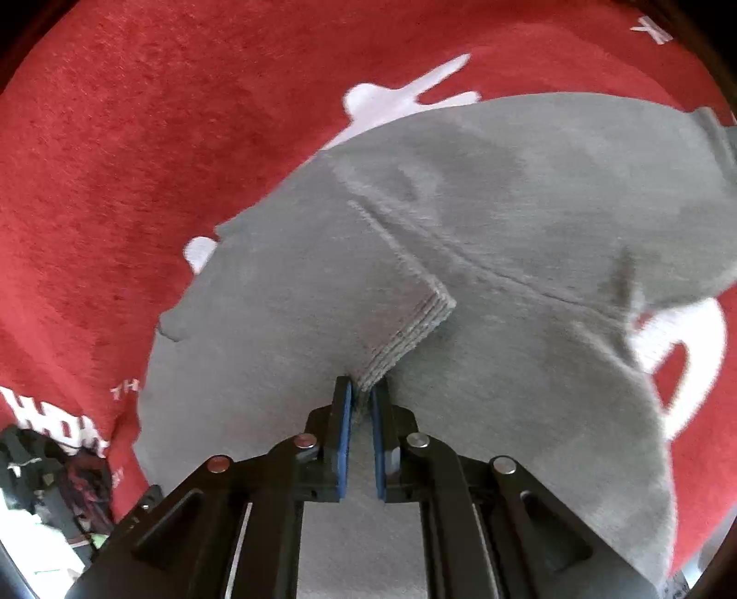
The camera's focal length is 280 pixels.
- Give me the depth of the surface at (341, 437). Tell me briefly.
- Around 8.3 centimeters.
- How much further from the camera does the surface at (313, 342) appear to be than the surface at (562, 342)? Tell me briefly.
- Approximately 4.6 centimeters.
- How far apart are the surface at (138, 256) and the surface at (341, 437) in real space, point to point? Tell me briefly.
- Best guess: 20.6 centimeters.
